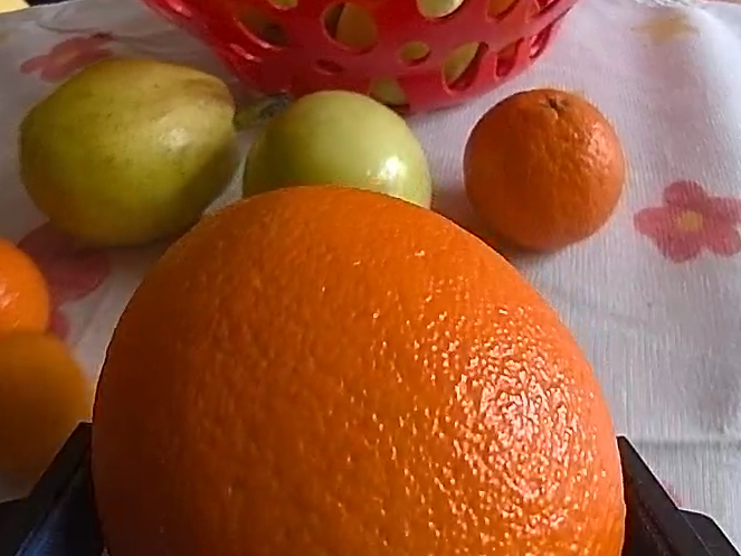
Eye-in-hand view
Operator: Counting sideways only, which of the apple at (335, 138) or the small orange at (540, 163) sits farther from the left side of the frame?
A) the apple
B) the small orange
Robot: B
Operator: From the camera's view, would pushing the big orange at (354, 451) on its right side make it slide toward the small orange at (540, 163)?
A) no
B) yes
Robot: A
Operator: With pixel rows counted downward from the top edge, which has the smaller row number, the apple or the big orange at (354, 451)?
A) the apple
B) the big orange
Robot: A
